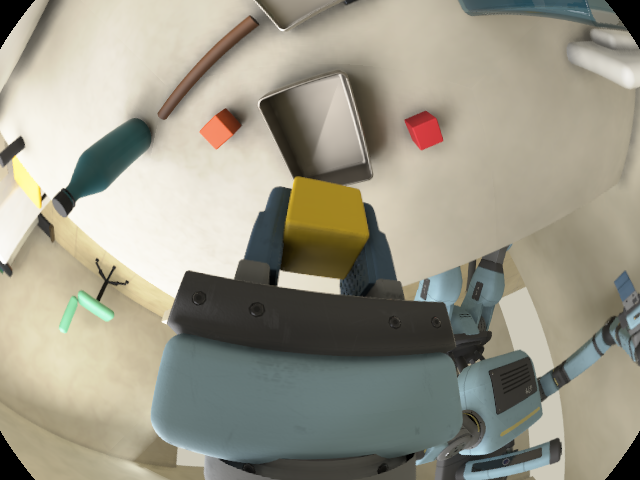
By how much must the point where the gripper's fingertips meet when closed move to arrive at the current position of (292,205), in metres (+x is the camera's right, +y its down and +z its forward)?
(-0.010, -0.002, -0.038)

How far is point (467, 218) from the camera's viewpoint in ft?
1.22

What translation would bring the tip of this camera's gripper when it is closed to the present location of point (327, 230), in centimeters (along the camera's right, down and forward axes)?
(0.4, 0.8, -4.2)

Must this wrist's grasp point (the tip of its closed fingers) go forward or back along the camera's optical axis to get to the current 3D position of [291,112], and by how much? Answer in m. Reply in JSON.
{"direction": "forward", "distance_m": 0.117}

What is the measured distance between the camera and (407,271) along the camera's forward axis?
1.638 feet

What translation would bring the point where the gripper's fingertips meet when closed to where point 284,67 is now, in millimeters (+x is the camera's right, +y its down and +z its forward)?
(-40, -190, 76)

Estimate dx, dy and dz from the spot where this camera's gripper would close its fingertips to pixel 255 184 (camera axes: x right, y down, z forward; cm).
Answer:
(-9.9, -7.4, 20.2)

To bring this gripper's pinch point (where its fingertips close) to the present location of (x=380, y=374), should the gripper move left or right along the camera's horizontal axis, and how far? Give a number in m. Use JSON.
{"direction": "right", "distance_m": 0.018}

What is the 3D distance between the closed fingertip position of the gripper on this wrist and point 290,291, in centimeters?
7.0

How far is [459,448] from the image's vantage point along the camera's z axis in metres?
0.32

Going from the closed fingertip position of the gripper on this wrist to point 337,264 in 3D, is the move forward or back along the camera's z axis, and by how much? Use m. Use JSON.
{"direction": "back", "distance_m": 0.026}

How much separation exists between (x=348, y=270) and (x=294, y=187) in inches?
1.86

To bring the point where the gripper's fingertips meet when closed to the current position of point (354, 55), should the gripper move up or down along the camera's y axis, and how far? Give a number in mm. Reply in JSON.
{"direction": "up", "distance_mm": 199}

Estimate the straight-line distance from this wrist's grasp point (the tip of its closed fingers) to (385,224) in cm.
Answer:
28.6

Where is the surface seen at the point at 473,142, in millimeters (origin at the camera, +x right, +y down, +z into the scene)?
(230, -146, 260)

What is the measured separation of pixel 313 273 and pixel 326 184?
0.04 metres

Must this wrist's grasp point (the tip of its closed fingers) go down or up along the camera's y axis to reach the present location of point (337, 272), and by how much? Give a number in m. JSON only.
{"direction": "down", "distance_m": 0.028}

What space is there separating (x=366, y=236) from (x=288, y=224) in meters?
0.03

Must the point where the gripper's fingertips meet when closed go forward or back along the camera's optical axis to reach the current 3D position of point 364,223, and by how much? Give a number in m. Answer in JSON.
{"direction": "back", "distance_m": 0.036}

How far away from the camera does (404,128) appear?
260 millimetres
